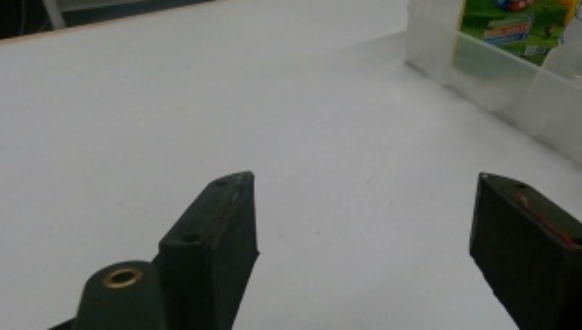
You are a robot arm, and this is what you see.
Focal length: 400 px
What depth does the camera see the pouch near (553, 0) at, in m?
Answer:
0.301
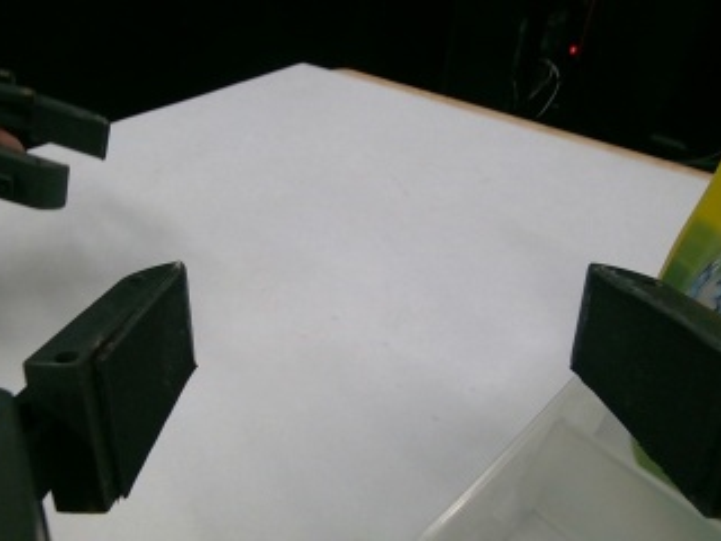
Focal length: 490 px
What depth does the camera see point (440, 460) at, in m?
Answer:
0.222
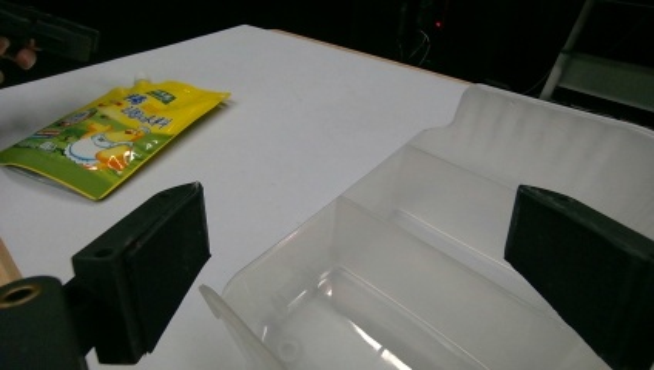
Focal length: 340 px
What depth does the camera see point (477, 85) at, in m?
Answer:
0.247
